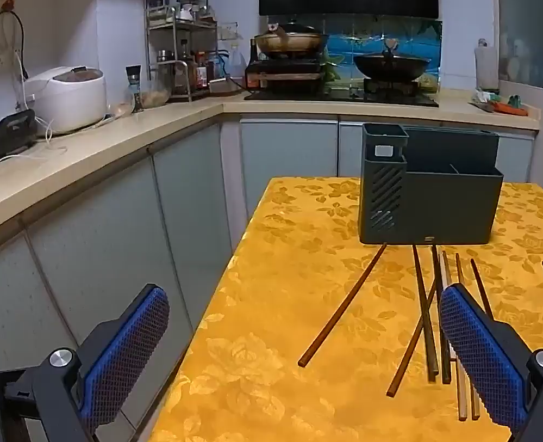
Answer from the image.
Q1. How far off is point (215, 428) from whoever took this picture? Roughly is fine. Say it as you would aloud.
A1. Two hundred thirty-two millimetres.

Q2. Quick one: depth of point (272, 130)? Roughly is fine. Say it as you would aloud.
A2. One thousand one hundred seventy millimetres.

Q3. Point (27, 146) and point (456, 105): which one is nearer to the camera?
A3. Point (27, 146).

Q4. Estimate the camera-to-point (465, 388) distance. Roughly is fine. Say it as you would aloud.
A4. Two hundred thirty-one millimetres.

